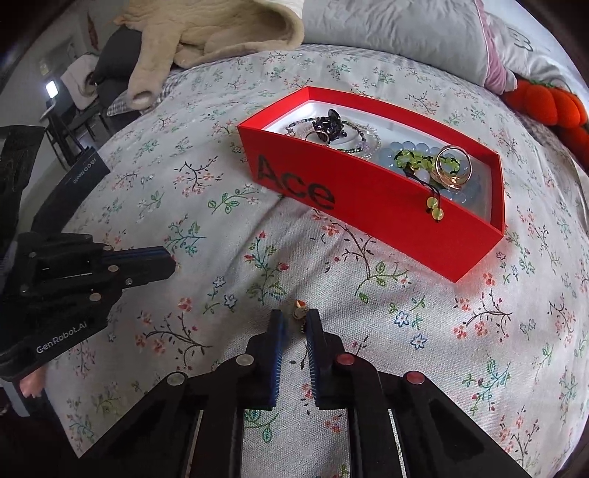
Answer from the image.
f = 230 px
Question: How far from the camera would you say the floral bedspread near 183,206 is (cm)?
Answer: 18.1

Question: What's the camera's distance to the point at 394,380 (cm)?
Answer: 7.0

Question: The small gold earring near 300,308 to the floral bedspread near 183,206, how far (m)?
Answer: 0.139

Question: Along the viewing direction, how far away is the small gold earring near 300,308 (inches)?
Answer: 4.8

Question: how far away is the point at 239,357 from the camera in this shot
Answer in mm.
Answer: 78

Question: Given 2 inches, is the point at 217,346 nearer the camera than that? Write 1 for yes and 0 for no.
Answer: 0

